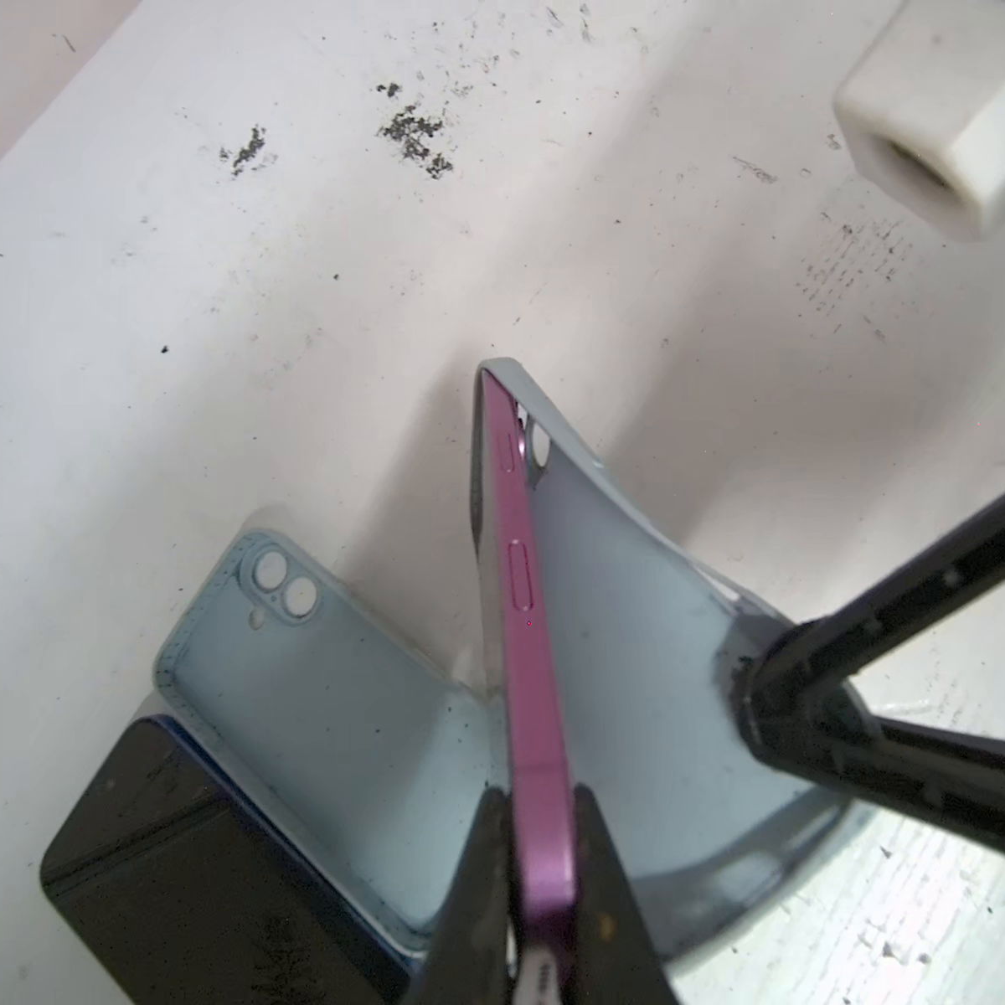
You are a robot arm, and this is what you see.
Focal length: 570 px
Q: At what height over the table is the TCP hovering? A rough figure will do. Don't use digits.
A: eleven centimetres
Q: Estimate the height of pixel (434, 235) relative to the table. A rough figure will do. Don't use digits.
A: zero centimetres
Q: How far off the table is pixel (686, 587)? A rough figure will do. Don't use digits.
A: nine centimetres
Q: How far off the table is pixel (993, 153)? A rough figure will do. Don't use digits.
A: thirteen centimetres
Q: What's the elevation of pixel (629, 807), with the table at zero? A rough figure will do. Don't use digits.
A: nine centimetres
